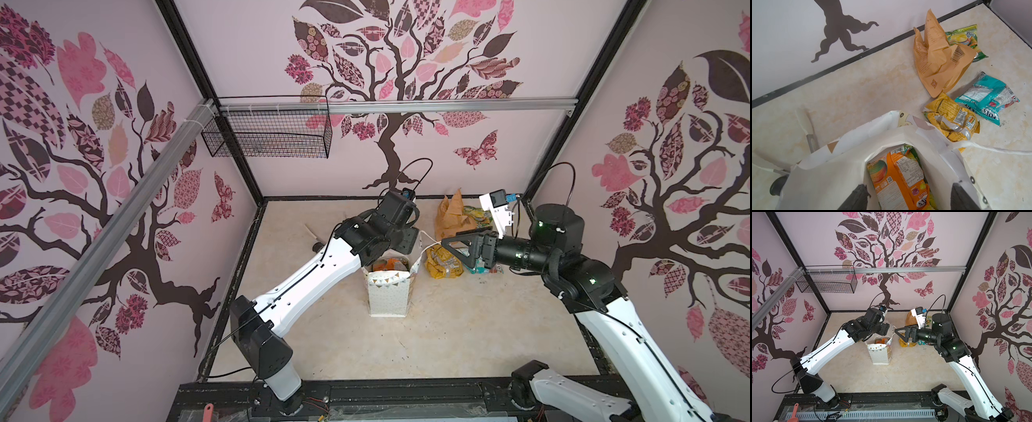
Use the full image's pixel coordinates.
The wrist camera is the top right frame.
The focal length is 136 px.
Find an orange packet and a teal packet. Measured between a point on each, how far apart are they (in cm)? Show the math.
Orange packet: at (900, 189), depth ≈ 30.0 cm
Teal packet: at (986, 97), depth ≈ 35.9 cm
Offset across the image ≈ 29.7 cm
Depth offset = 35.9 - 30.0 = 5.9 cm
Distance = √(offset across the image² + depth offset²) = √(29.7² + 5.9²) = 30.3 cm
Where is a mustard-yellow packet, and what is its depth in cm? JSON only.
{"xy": [952, 121], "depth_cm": 36.9}
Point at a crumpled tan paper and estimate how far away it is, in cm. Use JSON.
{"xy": [938, 60], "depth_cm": 39.7}
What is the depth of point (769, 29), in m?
0.35
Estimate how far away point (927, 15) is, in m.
0.41
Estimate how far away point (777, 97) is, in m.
0.46
